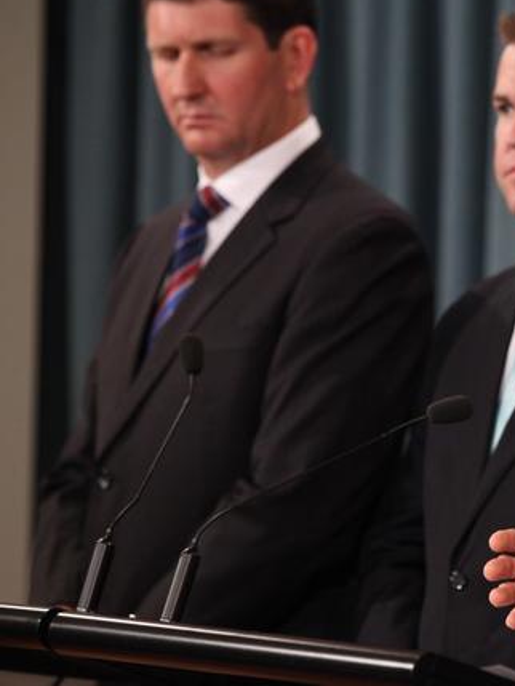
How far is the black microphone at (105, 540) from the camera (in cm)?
480.1
